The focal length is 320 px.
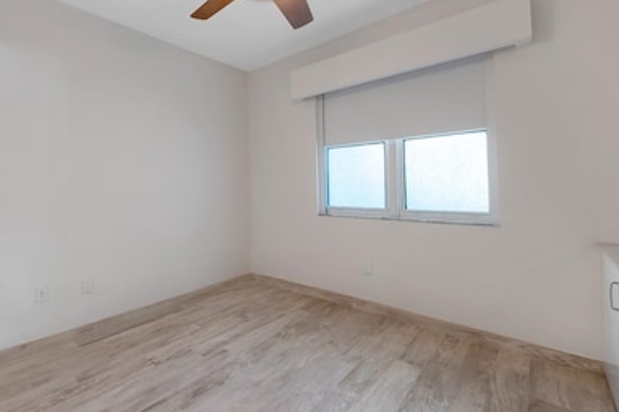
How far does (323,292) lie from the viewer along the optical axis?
336cm

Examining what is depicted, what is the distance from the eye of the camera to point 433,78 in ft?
9.12

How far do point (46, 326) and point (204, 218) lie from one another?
5.48ft

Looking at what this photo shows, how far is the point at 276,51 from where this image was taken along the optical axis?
3.25 metres

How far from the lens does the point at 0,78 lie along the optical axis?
1.64m

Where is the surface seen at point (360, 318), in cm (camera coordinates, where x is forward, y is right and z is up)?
(295, 33, -94)

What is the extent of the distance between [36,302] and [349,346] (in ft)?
7.42

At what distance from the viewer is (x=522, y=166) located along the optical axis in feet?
8.29

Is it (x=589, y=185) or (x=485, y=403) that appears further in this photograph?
(x=589, y=185)

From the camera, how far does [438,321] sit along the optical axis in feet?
9.32

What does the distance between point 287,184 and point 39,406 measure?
2732mm

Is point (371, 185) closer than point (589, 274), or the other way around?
point (589, 274)

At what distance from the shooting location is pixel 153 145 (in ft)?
8.76

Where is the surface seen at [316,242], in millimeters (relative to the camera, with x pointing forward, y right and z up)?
(3408, -25, -353)

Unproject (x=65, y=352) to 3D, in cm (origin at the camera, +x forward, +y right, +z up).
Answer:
(194, -175, -104)

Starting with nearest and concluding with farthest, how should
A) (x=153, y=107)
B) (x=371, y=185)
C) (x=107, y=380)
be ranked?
1. (x=107, y=380)
2. (x=153, y=107)
3. (x=371, y=185)

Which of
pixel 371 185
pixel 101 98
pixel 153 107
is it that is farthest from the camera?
pixel 371 185

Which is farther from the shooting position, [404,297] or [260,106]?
[260,106]

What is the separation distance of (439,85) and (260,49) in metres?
1.71

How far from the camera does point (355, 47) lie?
3005 millimetres

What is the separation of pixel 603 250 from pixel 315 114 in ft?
7.38

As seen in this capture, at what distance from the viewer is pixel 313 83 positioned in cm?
314

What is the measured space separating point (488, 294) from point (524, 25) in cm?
181
